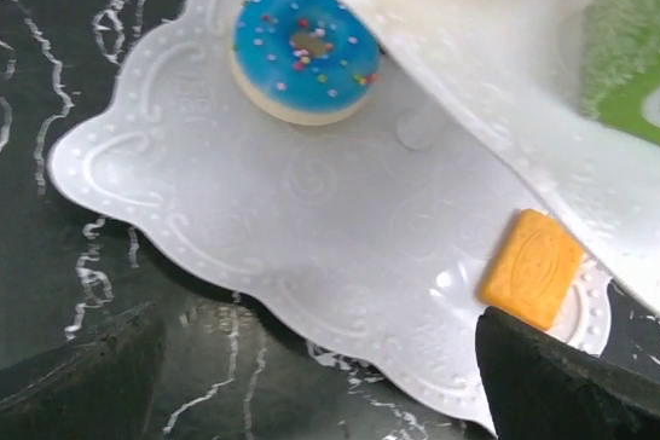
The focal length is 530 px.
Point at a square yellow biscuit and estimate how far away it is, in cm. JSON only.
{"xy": [534, 266], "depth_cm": 25.2}
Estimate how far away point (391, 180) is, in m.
0.255
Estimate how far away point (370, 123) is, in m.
0.257
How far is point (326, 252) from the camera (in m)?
0.235
